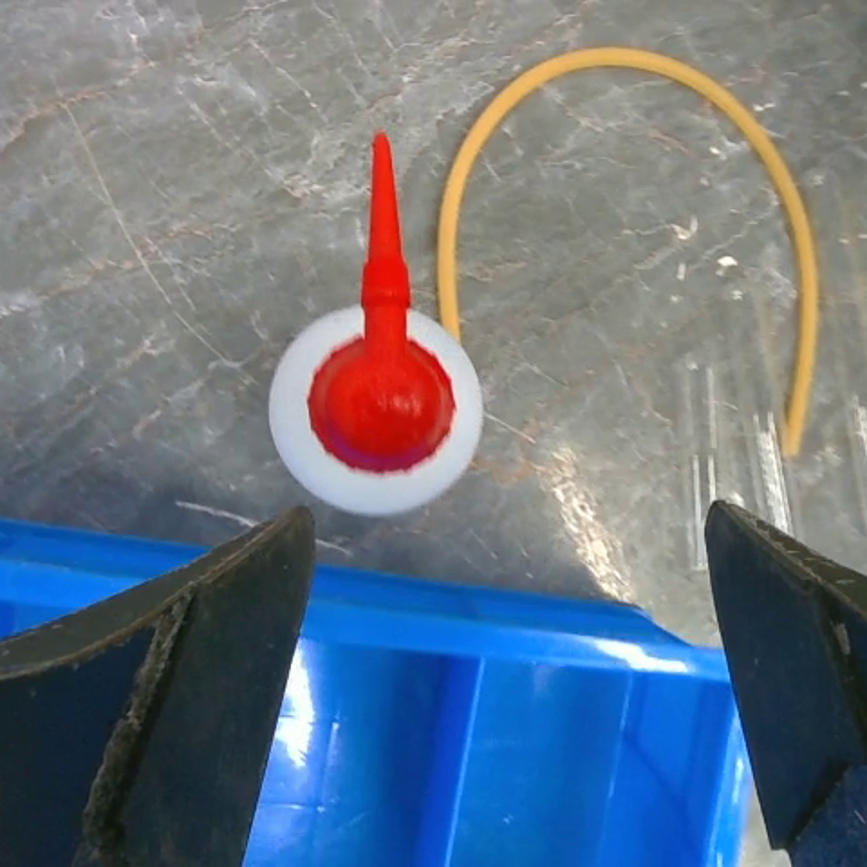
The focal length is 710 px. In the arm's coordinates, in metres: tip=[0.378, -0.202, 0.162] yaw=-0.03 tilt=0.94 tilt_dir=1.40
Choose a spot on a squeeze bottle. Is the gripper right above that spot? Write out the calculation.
Squeeze bottle: at (372, 407)
Spot straight below the gripper: (444, 498)
Offset right in the picture ≈ -0.028 m
Offset up in the picture ≈ 0.025 m
Picture right, in the arm's axes = (cos(yaw), sin(yaw)) = (cos(-0.03), sin(-0.03)) = (1.000, -0.030)
Picture up, in the arm's axes = (-sin(yaw), cos(yaw)) = (0.030, 1.000)
Move = offset right · picture right + offset up · picture up = -0.028 · (1.000, -0.030) + 0.025 · (0.030, 1.000) = (-0.027, 0.026) m
Goal = tip + move = (0.378, -0.202) + (-0.027, 0.026) = (0.351, -0.176) m
Distance to move = √((-0.027)² + 0.026²) = 0.037 m
Lined up (within 0.02 m)? 0.037 ≥ 0.02, so no
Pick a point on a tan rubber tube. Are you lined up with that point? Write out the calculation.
Tan rubber tube: at (658, 62)
Spot straight below the gripper: (444, 498)
Offset right in the picture ≈ 0.092 m
Offset up in the picture ≈ 0.192 m
Picture right, in the arm's axes = (cos(yaw), sin(yaw)) = (cos(-0.03), sin(-0.03)) = (1.000, -0.030)
Picture up, in the arm's axes = (-sin(yaw), cos(yaw)) = (0.030, 1.000)
Move = offset right · picture right + offset up · picture up = 0.092 · (1.000, -0.030) + 0.192 · (0.030, 1.000) = (0.098, 0.189) m
Goal = tip + move = (0.378, -0.202) + (0.098, 0.189) = (0.476, -0.013) m
Distance to move = √(0.098² + 0.189²) = 0.213 m
Lined up (within 0.02 m)? 0.213 ≥ 0.02, so no
